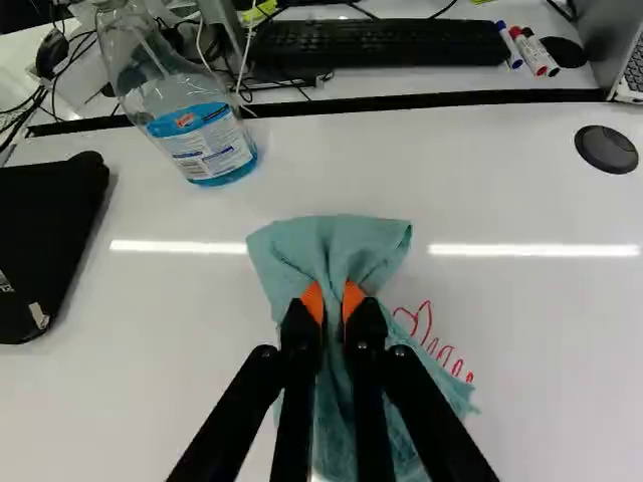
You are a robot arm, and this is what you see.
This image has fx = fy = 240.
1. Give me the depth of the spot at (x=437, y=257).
293 mm.
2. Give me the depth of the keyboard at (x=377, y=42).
400 mm.
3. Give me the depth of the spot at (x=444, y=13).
468 mm.
